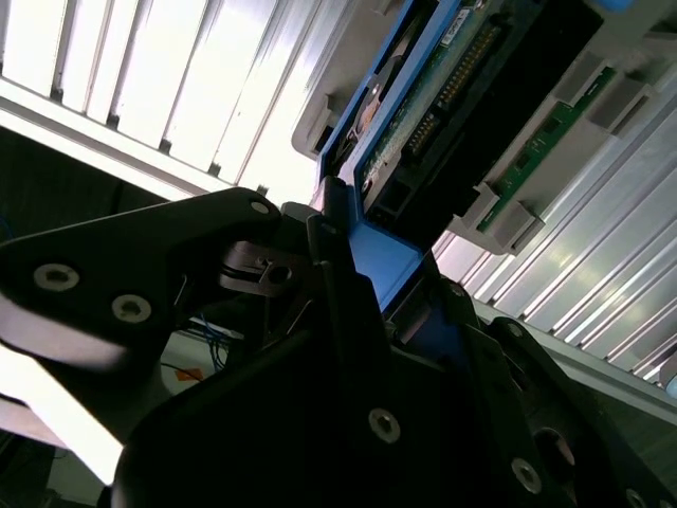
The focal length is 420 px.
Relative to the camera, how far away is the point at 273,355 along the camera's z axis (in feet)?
0.257

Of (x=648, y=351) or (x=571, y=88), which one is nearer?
(x=571, y=88)

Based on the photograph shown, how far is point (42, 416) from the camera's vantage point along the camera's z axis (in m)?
0.071

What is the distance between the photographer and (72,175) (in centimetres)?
115.8

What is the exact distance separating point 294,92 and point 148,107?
10.7 centimetres

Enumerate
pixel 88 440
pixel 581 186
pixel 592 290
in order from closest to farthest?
pixel 88 440
pixel 581 186
pixel 592 290

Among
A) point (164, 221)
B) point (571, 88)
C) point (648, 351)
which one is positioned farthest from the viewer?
point (648, 351)

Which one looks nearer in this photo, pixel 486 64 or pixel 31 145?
pixel 486 64

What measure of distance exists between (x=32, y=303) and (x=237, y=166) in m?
0.275

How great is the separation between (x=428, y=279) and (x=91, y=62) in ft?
0.944

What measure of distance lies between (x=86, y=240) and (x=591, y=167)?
0.359m

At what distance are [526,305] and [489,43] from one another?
13.39 inches

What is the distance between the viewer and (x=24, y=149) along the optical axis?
1.121 m

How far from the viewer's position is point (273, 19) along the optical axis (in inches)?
10.80

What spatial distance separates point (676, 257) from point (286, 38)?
1.260 feet

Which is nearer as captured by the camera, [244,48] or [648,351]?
[244,48]

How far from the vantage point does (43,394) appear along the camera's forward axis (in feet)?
0.223

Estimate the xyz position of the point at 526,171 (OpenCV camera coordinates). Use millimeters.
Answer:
(135, -57, 300)

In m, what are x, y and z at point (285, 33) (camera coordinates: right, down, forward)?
(-0.035, -0.146, 0.278)

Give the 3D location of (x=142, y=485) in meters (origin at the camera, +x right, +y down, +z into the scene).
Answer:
(-0.024, 0.029, 0.051)

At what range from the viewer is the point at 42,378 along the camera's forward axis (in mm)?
67

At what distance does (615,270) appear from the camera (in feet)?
1.253

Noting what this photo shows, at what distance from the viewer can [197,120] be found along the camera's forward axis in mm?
308
